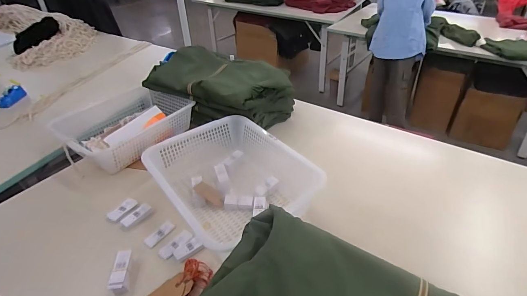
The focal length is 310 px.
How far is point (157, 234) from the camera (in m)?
0.843
